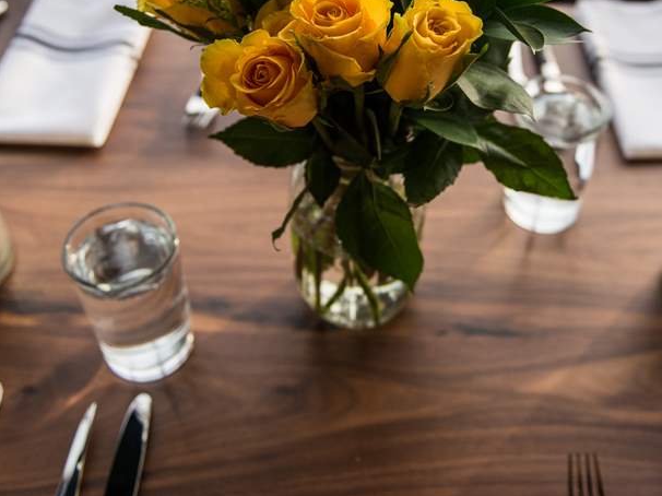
The object referred to as the water glass at (132, 287) is roughly 11 centimeters long.
From the image, the width of the water glass at (132, 287) is estimated at 6 centimeters.
Measured from the camera, the water glass at (132, 287) is 67 centimeters away.
The camera is separated from the glass vase by 72 centimeters.
